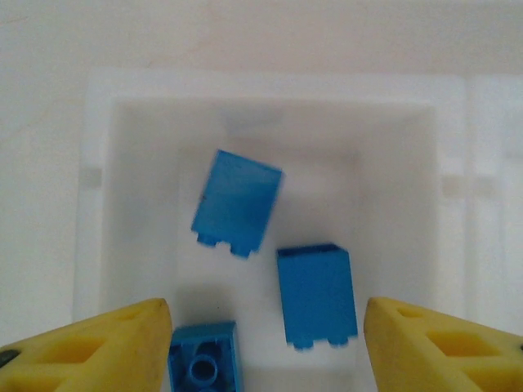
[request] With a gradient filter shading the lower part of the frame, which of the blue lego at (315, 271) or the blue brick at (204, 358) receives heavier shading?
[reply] the blue brick
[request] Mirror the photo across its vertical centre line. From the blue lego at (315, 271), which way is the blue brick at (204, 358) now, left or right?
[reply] right
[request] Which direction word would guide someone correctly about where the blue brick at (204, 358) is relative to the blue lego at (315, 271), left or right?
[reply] left
